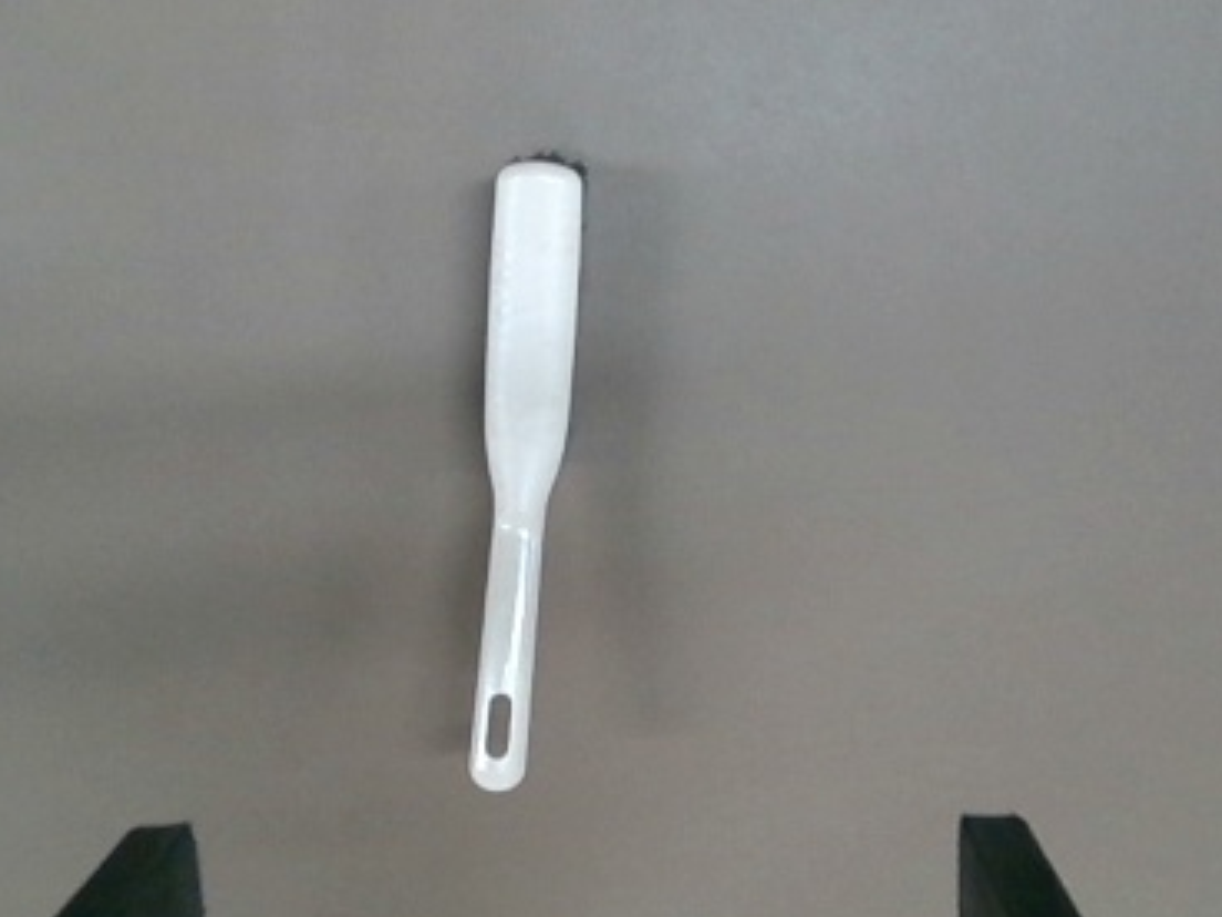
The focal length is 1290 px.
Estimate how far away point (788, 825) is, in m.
0.652
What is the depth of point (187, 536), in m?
0.626
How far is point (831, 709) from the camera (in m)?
0.644
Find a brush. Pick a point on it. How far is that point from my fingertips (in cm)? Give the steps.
Where the fingertips would meet: pixel (581, 842), depth ≈ 16.4 cm
Brush: pixel (526, 403), depth ≈ 57.3 cm
Forward = object depth - fingertip depth = 57.3 - 16.4 = 40.9 cm
Right of the fingertips ≈ -5.1 cm
Down from the fingertips ≈ -4.7 cm
Distance = sqrt(forward^2 + right^2 + down^2) = sqrt(40.9^2 + (-5.1)^2 + (-4.7)^2) = 41.5 cm
